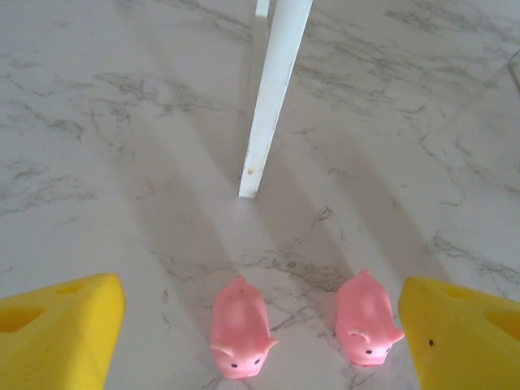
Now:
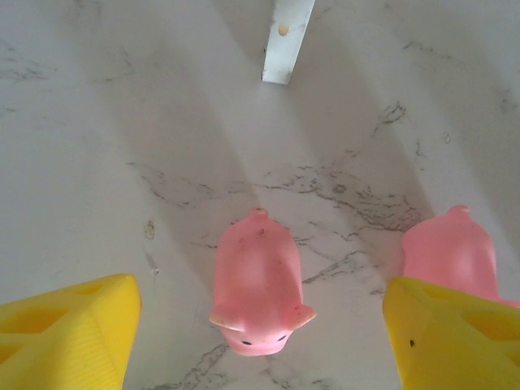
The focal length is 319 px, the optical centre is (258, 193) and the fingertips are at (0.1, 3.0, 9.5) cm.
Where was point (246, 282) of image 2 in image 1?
[233, 322]
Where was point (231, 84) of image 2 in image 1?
[218, 199]
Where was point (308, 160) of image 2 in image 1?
[270, 246]
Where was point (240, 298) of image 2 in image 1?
[229, 333]
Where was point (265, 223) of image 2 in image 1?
[243, 284]
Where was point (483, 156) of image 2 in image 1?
[384, 239]
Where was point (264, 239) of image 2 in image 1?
[243, 294]
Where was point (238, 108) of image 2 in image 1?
[223, 214]
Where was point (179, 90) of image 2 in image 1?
[184, 203]
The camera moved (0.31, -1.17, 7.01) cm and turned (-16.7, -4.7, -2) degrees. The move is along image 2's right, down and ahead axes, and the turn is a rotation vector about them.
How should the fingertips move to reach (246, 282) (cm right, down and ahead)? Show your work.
In image 1: (233, 322)
Lens distortion: small
Without the rotation = (233, 322) rotated by (16.7, 4.7, 2) degrees = (258, 222)
Disparity in y = 222 − 282 = -60 px
Pixels from centre = 222 − 193 = 29 px
Depth = (focal length × move down − pixels from centre × move ahead) / disparity = (319 × (-1.17) − 29 × 7.01) / (-60) = (-373.23 − 203.29) / (-60) = -576.52 / (-60) = 9.6 cm
Right of the camera = (x − centre x) × depth / focal length = (246 − 258) × 9.6 / 319 = -0.4 cm
Down from the camera = (y − centre y) × depth / focal length = (282 − 193) × 9.6 / 319 = 2.7 cm
Offset = (right, down, depth) − fingertips = (-0.4, 2.7, 9.6) − (0.1, 3.0, 9.5) = (-0.5, -0.3, 0.1) cm
Between the fingers? yes
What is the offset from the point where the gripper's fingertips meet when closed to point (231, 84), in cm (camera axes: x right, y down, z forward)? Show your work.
In image 1: (218, 199)
Lens distortion: small
Without the rotation = (218, 199) rotated by (16.7, 4.7, 2) degrees = (245, 103)
Disparity in y = 103 − 84 = 19 px
Pixels from centre = 103 − 193 = -90 px
Depth = (focal length × move down − pixels from centre × move ahead) / disparity = (319 × (-1.17) − (-90) × 7.01) / 19 = (-373.23 − (-630.9)) / 19 = 257.67 / 19 = 13.6 cm
Right of the camera = (x − centre x) × depth / focal length = (231 − 258) × 13.6 / 319 = -1.2 cm
Down from the camera = (y − centre y) × depth / focal length = (84 − 193) × 13.6 / 319 = -4.6 cm
Offset = (right, down, depth) − fingertips = (-1.2, -4.6, 13.6) − (0.1, 3.0, 9.5) = (-1.3, -7.6, 4.1) cm
Between the fingers? no
